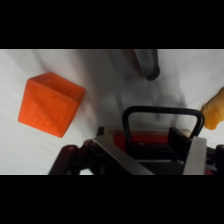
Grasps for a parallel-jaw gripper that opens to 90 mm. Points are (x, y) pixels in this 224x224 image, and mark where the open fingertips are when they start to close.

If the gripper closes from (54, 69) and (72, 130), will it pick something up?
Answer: Yes

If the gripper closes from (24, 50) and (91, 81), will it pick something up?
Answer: No

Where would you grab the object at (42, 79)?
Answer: [[26, 80], [86, 117]]

